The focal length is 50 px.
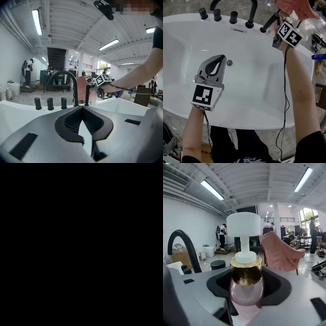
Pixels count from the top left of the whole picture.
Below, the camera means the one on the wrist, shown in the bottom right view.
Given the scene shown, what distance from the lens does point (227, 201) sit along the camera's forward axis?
2.363 m

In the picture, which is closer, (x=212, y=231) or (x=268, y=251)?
(x=268, y=251)

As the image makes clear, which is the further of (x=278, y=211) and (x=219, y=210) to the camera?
(x=219, y=210)

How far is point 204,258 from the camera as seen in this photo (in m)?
1.904

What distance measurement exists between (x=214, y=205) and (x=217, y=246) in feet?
8.610

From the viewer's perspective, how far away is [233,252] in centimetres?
305.5

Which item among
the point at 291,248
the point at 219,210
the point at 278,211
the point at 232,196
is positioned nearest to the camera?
the point at 291,248

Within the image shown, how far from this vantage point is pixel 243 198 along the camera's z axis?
2.150 metres

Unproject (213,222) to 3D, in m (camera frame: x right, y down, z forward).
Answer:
(-2.072, -1.372, 3.022)

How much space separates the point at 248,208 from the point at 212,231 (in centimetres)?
266.6

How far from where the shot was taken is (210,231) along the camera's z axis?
290.9 cm

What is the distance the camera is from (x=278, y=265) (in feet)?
2.006

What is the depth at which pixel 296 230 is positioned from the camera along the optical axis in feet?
7.131

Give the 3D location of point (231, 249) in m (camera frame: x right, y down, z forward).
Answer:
(-0.772, 0.300, 3.089)

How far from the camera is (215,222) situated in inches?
125.02

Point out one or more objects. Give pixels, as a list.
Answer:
- pink pump bottle [246, 287]

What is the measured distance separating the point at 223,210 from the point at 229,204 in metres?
0.729

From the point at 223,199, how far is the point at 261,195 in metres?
1.789
